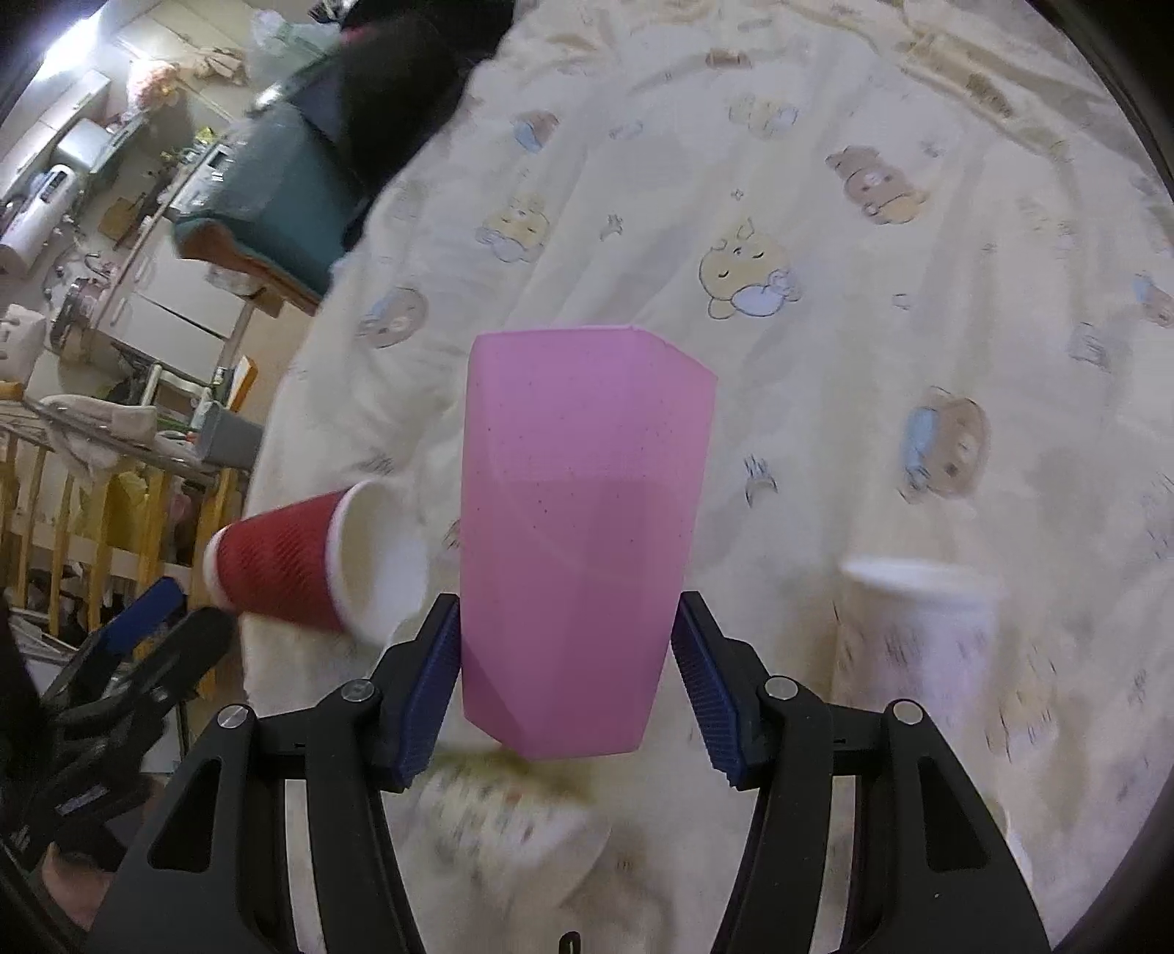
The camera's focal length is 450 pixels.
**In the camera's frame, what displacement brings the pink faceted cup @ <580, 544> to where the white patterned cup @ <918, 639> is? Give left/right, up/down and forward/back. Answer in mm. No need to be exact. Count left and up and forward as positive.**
(-104, -35, 11)

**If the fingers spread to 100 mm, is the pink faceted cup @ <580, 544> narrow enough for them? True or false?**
true

